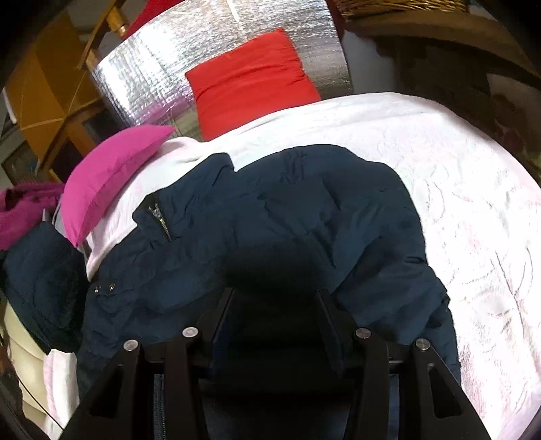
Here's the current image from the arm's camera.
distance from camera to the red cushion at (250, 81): 19.9 inches
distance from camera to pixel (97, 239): 17.9 inches
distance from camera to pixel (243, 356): 4.6 inches
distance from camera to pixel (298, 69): 19.3 inches
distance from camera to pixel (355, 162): 7.2 inches
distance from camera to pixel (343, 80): 23.6 inches
